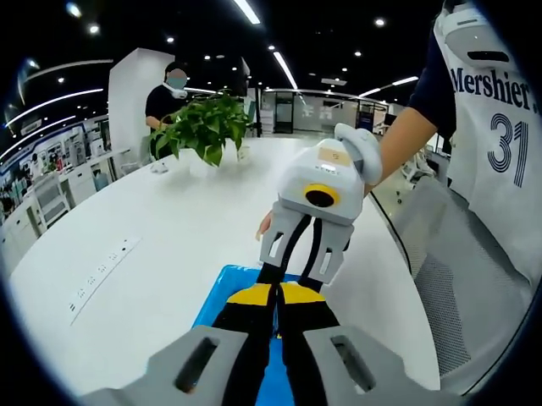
Does the camera see the point at column 368, row 319 from a shorter distance than the point at column 323, row 156?
A: Yes
B: No
Answer: B
Measure the straight-line distance from the point at column 377, row 282 to the point at column 337, row 205.
A: 0.74m
B: 0.21m
C: 0.39m
D: 1.40m
Answer: B
Give me the depth of the point at column 369, row 166.
A: 0.25m
B: 0.46m
C: 0.84m
D: 0.14m
Answer: D
